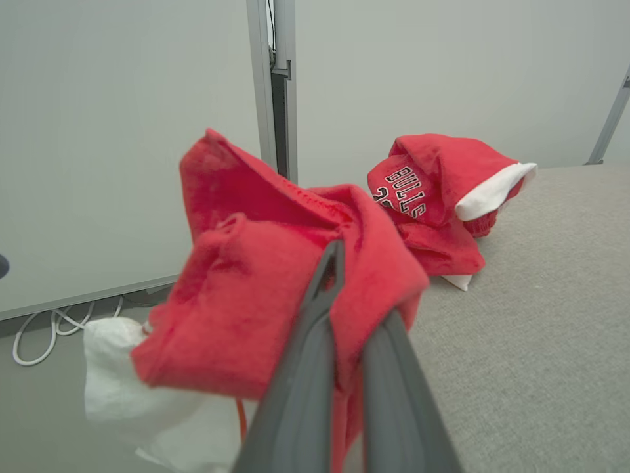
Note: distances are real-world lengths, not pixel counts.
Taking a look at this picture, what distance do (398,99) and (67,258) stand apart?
0.729m

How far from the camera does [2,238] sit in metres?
0.587

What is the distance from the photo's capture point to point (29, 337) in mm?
702

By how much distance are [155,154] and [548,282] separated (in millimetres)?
621

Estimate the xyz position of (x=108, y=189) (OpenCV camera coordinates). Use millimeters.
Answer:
(-365, -83, 603)

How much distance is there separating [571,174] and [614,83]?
692 millimetres

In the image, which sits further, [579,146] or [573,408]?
[579,146]

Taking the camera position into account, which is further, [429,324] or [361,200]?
[429,324]

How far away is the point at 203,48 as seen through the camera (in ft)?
1.742

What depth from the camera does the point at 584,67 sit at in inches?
30.50

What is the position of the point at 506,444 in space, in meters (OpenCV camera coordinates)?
(0.109, 0.119, 0.169)

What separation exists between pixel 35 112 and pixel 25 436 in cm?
51.0

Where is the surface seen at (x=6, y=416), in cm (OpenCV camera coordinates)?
(-51.9, 30.2, 56.3)

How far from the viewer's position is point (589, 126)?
0.909 m

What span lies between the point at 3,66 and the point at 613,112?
4.846 ft

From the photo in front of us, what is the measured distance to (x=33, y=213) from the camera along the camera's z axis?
1.912 feet

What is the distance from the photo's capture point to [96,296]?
0.705 metres

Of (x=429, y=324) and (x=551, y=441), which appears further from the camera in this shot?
(x=429, y=324)

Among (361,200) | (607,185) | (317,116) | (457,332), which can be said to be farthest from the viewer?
(317,116)

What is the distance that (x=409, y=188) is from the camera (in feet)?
0.917

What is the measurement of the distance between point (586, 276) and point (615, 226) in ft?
0.450

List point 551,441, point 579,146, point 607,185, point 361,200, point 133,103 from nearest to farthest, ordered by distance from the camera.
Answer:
point 361,200
point 551,441
point 607,185
point 133,103
point 579,146

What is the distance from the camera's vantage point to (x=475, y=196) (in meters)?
0.222
